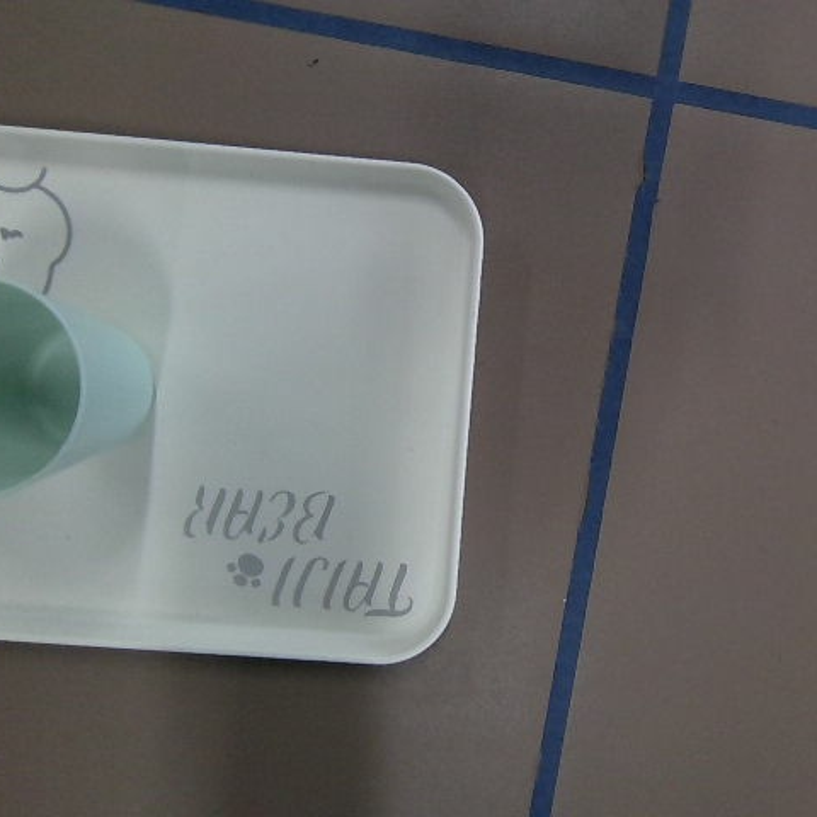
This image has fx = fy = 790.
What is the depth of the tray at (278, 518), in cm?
35.1
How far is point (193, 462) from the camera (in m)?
0.353
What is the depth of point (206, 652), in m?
0.352
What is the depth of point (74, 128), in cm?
34.8
